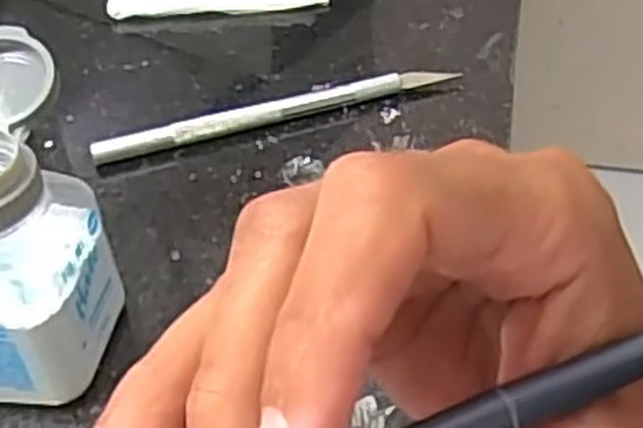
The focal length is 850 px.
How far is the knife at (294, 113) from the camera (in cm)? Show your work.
Edges: (90, 157), (441, 72)
Actual size across the view ≈ 13.6 cm
Size in pixels = sqrt((441 - 90)^2 + (157 - 72)^2) = 361 px
Distance = focal length * actual size / size in pixels = 850 * 13.6 / 361 = 32.0 cm
